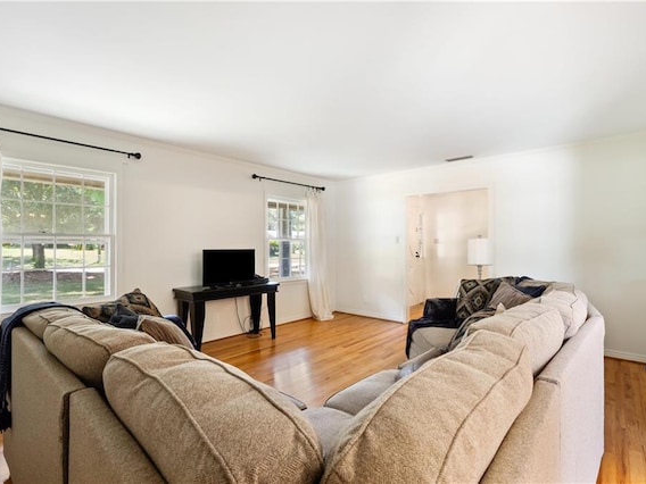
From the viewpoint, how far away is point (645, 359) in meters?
3.55

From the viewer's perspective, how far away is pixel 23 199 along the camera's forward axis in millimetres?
3070

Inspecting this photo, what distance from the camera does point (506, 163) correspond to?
439 cm

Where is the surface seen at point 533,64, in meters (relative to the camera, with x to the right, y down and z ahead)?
(1.35, -1.14, 2.21)

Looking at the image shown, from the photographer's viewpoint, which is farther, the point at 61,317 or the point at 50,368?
the point at 61,317

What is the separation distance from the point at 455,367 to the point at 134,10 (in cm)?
211

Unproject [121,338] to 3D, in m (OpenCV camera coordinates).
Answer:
(-0.66, 0.31, 1.12)

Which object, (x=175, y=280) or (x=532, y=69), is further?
(x=175, y=280)

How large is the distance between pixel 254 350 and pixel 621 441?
321cm

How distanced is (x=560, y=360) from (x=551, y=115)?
275 cm

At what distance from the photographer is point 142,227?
12.4 feet

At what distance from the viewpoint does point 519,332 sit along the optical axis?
1.13 metres

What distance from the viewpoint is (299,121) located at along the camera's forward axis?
10.5ft

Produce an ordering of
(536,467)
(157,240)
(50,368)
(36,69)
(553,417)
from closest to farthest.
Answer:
1. (536,467)
2. (553,417)
3. (50,368)
4. (36,69)
5. (157,240)

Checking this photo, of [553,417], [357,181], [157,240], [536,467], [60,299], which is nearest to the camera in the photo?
[536,467]

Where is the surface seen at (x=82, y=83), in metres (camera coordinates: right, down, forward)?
(-1.71, -1.13, 2.43)

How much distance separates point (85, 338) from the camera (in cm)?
116

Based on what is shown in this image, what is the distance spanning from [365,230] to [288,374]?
3.17 metres

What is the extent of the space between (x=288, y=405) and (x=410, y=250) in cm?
574

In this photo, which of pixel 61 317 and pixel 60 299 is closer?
pixel 61 317

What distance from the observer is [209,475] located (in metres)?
0.52

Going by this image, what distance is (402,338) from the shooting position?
177 inches

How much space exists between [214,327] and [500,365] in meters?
4.00
